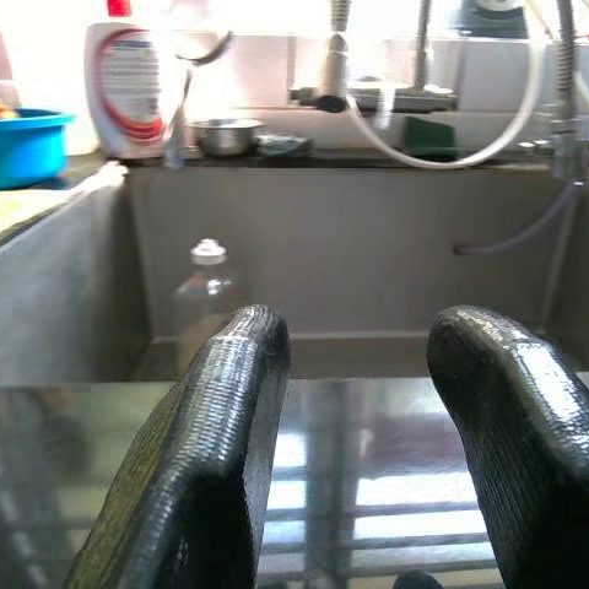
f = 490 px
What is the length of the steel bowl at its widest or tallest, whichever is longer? 2.6 inches
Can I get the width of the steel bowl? 1.7 inches
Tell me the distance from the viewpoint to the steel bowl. 21.0 inches
